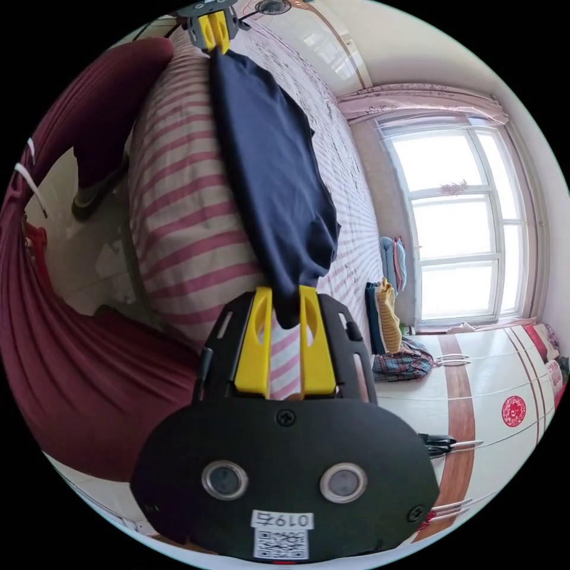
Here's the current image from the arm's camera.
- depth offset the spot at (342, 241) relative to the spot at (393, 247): -102.1 centimetres.
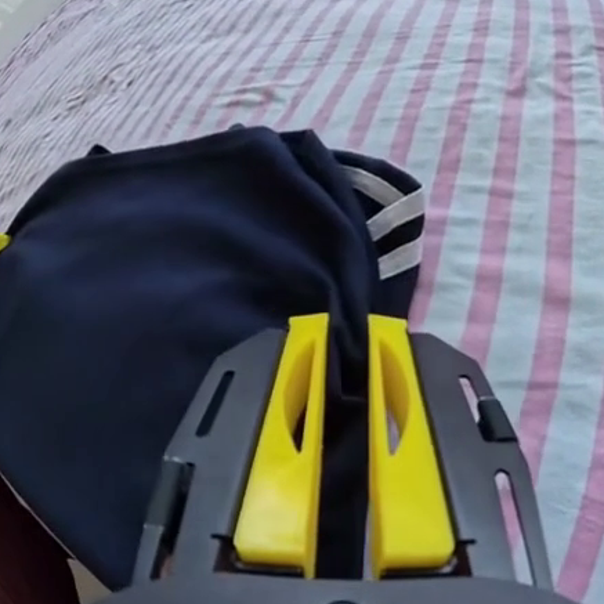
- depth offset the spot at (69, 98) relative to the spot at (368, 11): 31.0 centimetres.
